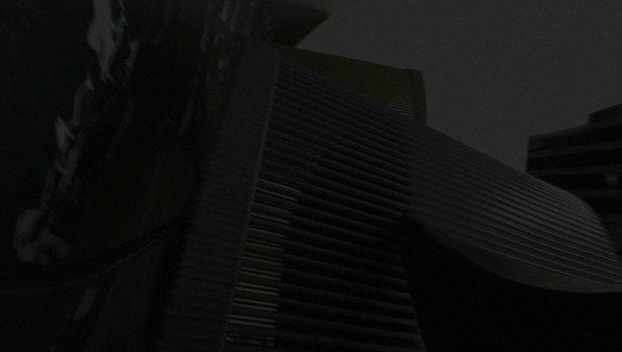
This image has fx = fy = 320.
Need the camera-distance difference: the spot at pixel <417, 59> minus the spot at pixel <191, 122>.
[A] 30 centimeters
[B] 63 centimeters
B
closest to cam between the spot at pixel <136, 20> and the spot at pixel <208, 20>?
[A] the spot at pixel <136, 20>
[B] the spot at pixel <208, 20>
A
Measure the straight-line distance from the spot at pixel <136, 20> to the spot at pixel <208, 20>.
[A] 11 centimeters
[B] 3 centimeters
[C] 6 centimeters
A
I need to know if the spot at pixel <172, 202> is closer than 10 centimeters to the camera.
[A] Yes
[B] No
B
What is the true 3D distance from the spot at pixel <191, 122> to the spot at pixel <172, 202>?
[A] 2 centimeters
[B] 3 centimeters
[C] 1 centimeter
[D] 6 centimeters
D
